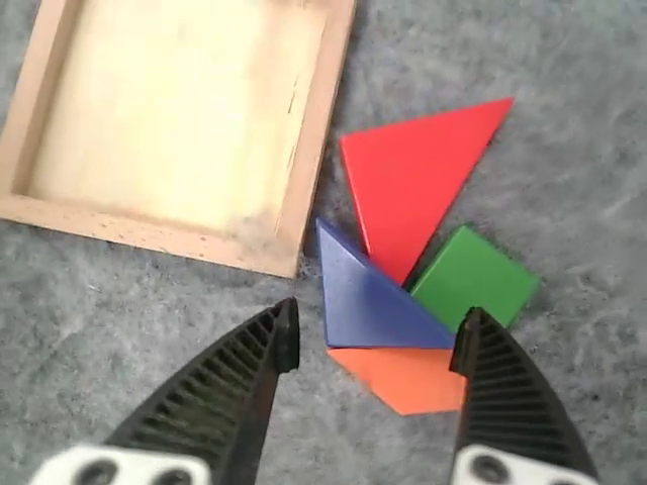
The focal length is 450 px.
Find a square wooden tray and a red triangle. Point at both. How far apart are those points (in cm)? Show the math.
Square wooden tray: pixel (167, 125), depth ≈ 18.2 cm
Red triangle: pixel (407, 167), depth ≈ 17.3 cm
Gap in the image plane ≈ 9.6 cm
Depth gap = 18.2 − 17.3 = 0.9 cm
Straight-line distance = √(gap in the image plane² + depth gap²) = √(9.6² + 0.9²) = 9.6 cm
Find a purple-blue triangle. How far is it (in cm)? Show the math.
Pixel: (369, 312)
Edge pixels: (328, 345), (389, 278)
Size in the image = √((389 − 328)² + (345 − 278)²) = 91 px
Real size ≈ 3.4 cm
Depth = focal length × real size / size in the image = 450 × 3.4 / 91 = 16.8 cm
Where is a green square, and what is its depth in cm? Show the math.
Pixel: (470, 273)
Edge pixels: (434, 259), (514, 318)
Size in the image = √((514 − 434)² + (318 − 259)²) = 99 px
Real size ≈ 3.6 cm
Depth = focal length × real size / size in the image = 450 × 3.6 / 99 = 16.4 cm
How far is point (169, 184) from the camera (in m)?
0.180
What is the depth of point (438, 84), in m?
0.181
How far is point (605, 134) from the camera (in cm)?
17.8
